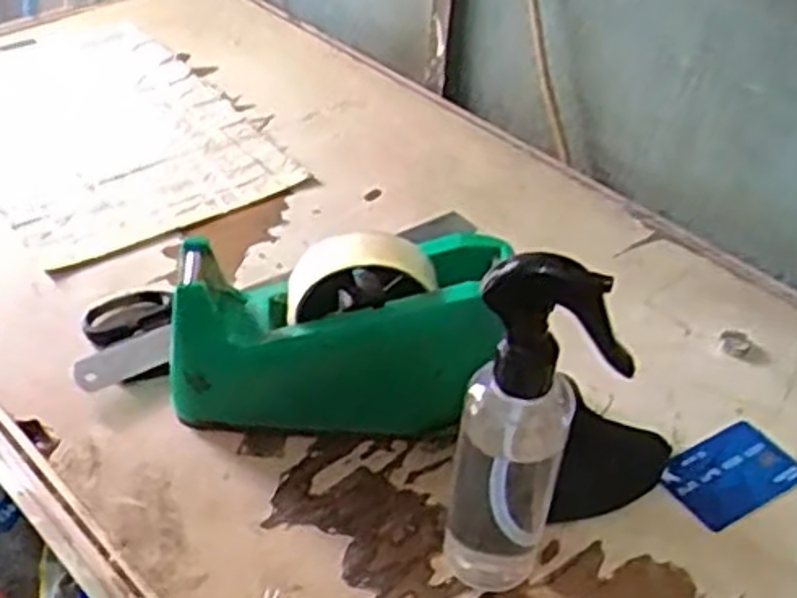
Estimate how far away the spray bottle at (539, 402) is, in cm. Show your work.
Opposite edges: (561, 255), (508, 590)
Real size ≈ 15.8 cm
Size in pixels = √((561 − 508)² + (590 − 255)²) = 339 px
Focal length ≈ 920 px
Depth = focal length × real size / size in pixels = 920 × 15.8 / 339 = 42.9 cm
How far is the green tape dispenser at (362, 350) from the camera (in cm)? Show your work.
Opposite edges: (170, 335), (502, 335)
Real size ≈ 19.3 cm
Size in pixels = 502 − 170 = 332 px
Depth = focal length × real size / size in pixels = 920 × 19.3 / 332 = 53.5 cm
